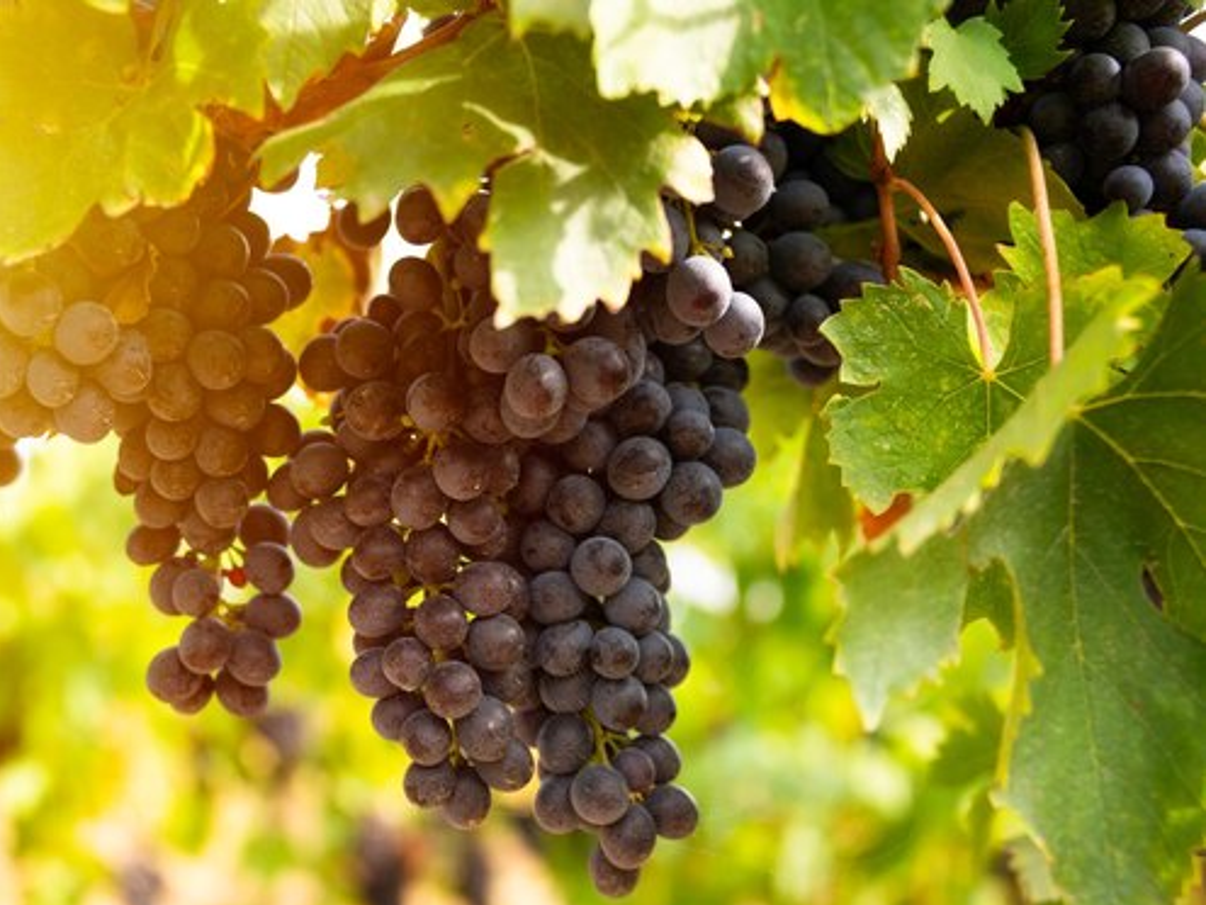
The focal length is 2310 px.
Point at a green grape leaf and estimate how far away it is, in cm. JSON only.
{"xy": [533, 147], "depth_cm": 47.5}
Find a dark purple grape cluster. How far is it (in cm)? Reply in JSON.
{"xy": [526, 519], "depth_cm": 54.2}
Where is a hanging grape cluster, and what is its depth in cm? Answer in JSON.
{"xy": [93, 375], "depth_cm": 53.5}
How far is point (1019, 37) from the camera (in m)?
0.531
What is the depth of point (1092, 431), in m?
0.506
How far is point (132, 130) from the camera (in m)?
0.501
